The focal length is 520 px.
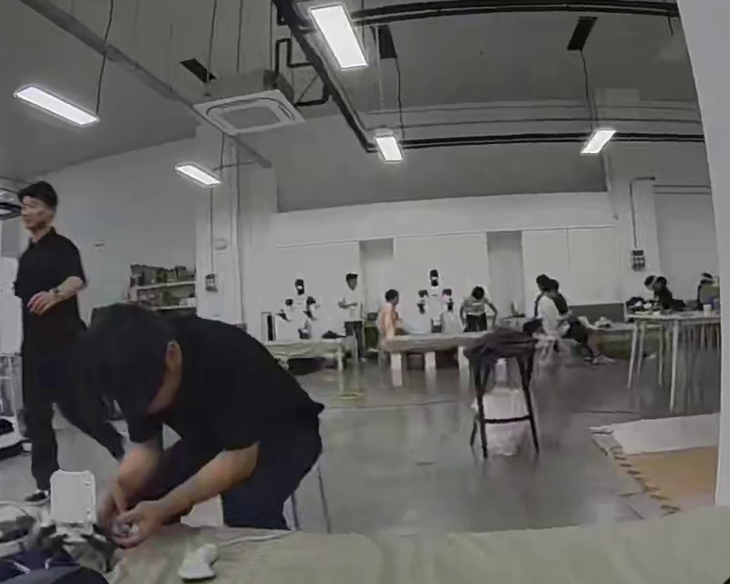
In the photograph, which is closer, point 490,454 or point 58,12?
point 490,454

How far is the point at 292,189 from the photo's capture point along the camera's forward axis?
9.171 meters

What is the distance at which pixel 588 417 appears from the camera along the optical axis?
12.505 feet

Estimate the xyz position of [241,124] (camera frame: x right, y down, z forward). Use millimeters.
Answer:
(-1535, -2058, 6088)

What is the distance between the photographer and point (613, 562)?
743mm

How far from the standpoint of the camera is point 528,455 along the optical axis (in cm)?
303.4

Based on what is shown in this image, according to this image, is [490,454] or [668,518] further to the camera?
[490,454]

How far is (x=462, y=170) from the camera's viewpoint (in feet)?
29.013

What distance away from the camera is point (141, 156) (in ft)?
31.766

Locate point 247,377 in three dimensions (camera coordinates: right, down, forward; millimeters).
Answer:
(-298, 212, 1274)

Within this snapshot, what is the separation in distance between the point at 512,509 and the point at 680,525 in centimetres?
148.9

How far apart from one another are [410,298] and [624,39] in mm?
5874

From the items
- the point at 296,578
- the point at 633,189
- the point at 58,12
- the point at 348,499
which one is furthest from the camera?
the point at 633,189

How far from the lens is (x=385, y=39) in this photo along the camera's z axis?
7.942 m

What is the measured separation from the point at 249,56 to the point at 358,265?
157.26 inches

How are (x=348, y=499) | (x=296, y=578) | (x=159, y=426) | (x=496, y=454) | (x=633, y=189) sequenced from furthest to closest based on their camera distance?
1. (x=633, y=189)
2. (x=496, y=454)
3. (x=348, y=499)
4. (x=159, y=426)
5. (x=296, y=578)

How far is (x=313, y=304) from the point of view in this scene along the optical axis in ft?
28.543

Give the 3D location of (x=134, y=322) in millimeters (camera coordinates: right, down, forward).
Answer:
(-499, 60, 1056)

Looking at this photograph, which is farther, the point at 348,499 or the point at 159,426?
the point at 348,499

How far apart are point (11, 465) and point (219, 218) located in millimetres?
6659

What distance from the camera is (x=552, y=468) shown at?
8.902ft

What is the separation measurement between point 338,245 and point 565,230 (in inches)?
153.38

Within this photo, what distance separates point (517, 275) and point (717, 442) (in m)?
5.849
